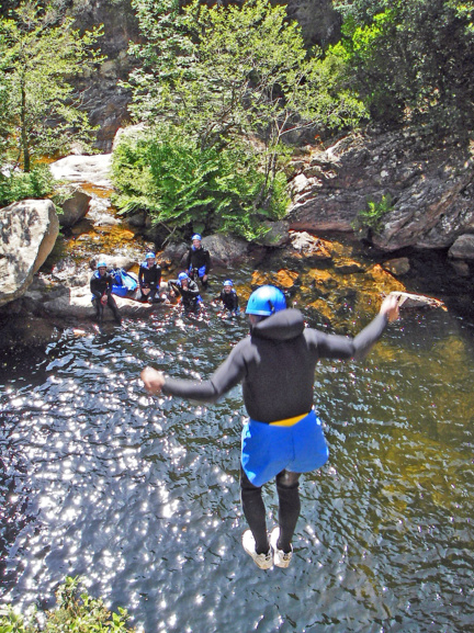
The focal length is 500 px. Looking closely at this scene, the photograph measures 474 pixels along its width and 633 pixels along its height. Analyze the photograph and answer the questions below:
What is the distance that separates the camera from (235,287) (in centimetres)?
1479

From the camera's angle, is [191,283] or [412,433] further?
[191,283]

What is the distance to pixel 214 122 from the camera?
57.4 feet

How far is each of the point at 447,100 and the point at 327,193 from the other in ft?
15.9

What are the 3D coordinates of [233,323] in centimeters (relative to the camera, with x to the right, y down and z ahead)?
(-10, 17, 1307)

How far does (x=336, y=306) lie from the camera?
46.2 ft

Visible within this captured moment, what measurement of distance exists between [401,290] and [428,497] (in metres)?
8.10

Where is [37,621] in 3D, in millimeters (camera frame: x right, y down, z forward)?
(-2473, 3788, 6074)

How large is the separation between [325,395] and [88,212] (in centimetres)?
1145

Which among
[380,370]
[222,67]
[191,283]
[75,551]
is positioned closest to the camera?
[75,551]

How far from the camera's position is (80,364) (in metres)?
11.1

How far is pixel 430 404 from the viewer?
10424 millimetres

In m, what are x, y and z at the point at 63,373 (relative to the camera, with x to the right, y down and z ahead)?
(-3.79, 1.24, 10.74)

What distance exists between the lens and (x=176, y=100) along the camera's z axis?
1785 centimetres

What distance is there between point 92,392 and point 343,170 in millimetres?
12518

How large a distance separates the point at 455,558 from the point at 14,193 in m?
14.1

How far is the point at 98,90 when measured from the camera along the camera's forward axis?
83.9 ft

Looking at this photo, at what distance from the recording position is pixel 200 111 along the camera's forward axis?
17.5m

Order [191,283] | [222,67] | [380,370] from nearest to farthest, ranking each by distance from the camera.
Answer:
[380,370] → [191,283] → [222,67]

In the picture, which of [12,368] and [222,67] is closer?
[12,368]

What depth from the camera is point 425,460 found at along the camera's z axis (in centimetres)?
900

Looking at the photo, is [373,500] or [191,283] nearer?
[373,500]

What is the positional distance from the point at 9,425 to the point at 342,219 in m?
12.9
